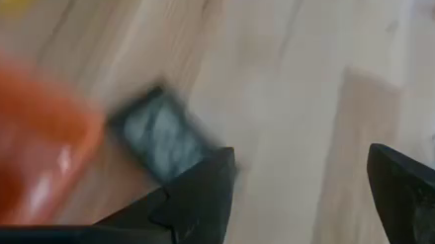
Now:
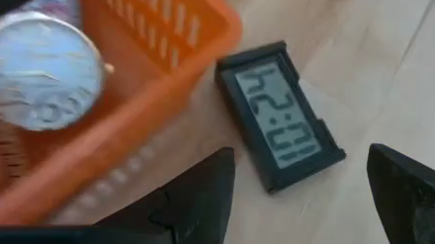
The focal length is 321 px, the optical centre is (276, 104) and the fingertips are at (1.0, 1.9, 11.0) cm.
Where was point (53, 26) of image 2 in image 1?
out of view
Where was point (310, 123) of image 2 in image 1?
[205, 144]
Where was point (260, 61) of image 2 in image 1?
[147, 105]
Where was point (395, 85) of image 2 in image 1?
[278, 79]
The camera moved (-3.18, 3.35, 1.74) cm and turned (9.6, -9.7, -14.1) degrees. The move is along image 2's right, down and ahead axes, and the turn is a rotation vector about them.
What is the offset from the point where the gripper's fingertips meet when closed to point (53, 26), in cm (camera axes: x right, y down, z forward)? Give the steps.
Match in image 1: out of view, so can't triangulate
Depth by eye ≈ 11.0 cm
Right of the camera = (x − centre x) × depth ÷ focal length = (53 − 276) × 11.0 ÷ 321 = -7.6 cm
Down from the camera = (y − centre y) × depth ÷ focal length = (26 − 104) × 11.0 ÷ 321 = -2.7 cm
Offset = (right, down, depth) − fingertips = (-7.6, -2.7, 11.0) − (1.0, 1.9, 11.0) = (-8.6, -4.6, 0.0) cm
Would the fingertips close on that exact spot? no
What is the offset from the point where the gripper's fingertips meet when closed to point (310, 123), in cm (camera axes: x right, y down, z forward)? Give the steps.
Match in image 1: (205, 144)
Lens distortion: small
Without the rotation = (205, 144) rotated by (-9.6, 9.7, 14.1) degrees = (245, 186)
Disparity in x = 245 − 310 = -65 px
Pixels from centre = 245 − 276 = -31 px
Depth = (focal length × move right − pixels from centre × move ahead) ÷ disparity = (321 × (-3.18) − (-31) × 1.74) ÷ (-65) = (-1020.78 − (-53.94)) ÷ (-65) = -966.84 ÷ (-65) = 14.9 cm
Right of the camera = (x − centre x) × depth ÷ focal length = (310 − 276) × 14.9 ÷ 321 = 1.6 cm
Down from the camera = (y − centre y) × depth ÷ focal length = (123 − 104) × 14.9 ÷ 321 = 0.9 cm
Offset = (right, down, depth) − fingertips = (1.6, 0.9, 14.9) − (1.0, 1.9, 11.0) = (0.6, -1.0, 3.9) cm
Would the fingertips close on that exact spot? no
